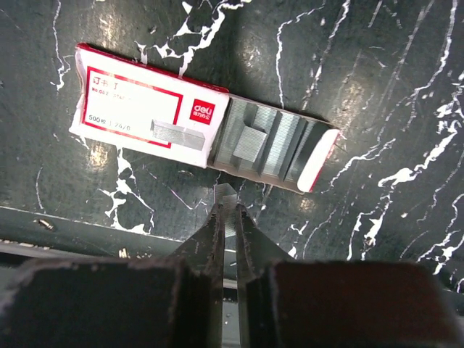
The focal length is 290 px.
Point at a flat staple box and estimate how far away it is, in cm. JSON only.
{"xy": [130, 101], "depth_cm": 12.8}
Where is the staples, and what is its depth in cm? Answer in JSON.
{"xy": [177, 135], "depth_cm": 13.6}
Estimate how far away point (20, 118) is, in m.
0.139
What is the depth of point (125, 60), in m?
0.123
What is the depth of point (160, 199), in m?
0.164
